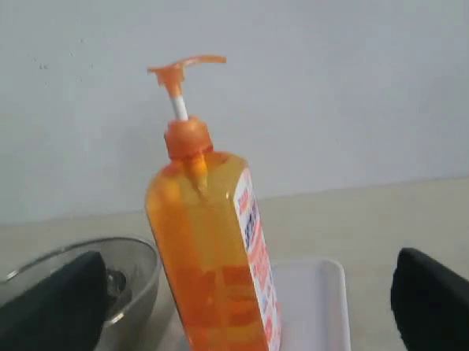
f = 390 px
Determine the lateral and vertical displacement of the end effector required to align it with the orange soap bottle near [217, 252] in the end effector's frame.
left 2.5 centimeters, down 9.8 centimeters
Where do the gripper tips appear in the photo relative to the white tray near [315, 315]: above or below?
above
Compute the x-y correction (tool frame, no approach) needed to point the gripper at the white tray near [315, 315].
right 7.4 centimeters, down 22.4 centimeters
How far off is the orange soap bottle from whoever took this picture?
about 31.3 centimeters
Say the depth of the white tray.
about 42.5 centimeters
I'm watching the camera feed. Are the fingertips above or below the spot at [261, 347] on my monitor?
above
